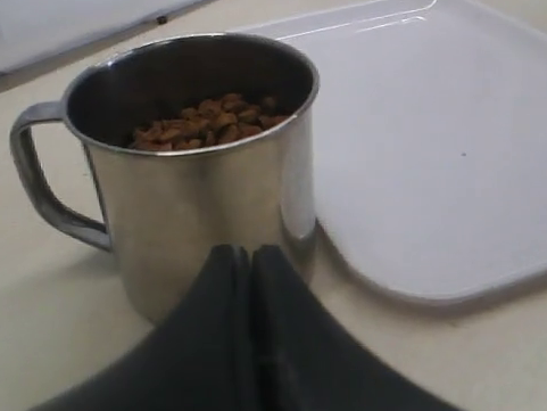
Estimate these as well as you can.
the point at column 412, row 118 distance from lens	11.7 in
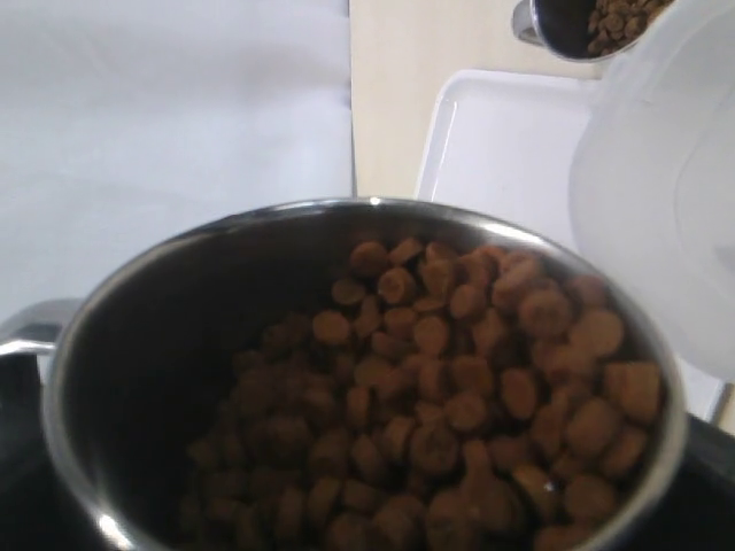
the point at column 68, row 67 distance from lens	17.8 in
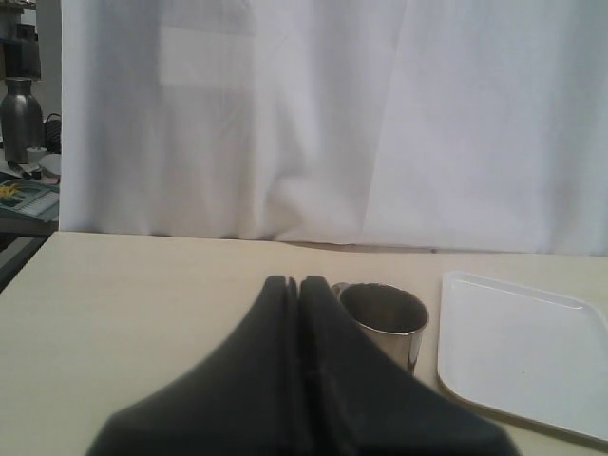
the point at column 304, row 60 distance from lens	24.2 in
